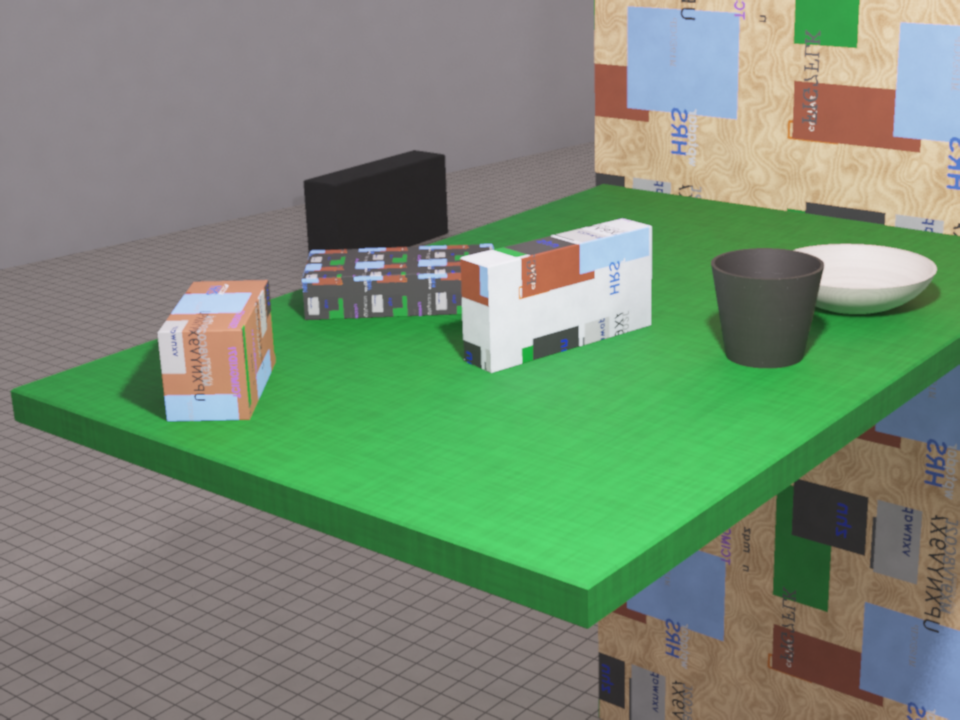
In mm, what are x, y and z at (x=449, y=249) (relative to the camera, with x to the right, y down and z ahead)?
(-29, -105, 1434)

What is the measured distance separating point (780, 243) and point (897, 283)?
20.1 cm

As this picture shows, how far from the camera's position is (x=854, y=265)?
1416 mm

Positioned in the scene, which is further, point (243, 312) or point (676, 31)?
point (676, 31)

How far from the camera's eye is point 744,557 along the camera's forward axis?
1.867 meters

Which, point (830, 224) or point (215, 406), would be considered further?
point (830, 224)

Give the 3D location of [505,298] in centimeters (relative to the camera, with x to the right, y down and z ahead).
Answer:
(2.1, -5.0, 121.6)

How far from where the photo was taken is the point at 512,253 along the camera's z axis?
1230mm

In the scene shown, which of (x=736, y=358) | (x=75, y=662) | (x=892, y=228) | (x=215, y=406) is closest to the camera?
(x=215, y=406)

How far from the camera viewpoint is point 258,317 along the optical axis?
1.193m

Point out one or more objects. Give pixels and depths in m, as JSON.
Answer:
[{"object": "cup", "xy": [766, 305], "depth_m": 1.189}]

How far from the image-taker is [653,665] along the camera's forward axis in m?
2.014

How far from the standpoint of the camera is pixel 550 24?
5523 mm

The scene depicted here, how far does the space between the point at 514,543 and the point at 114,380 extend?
1.483ft

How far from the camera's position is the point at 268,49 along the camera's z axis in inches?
188.04

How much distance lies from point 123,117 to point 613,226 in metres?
3.473

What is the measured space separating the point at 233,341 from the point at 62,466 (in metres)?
1.997

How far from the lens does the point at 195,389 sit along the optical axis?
1.140 m
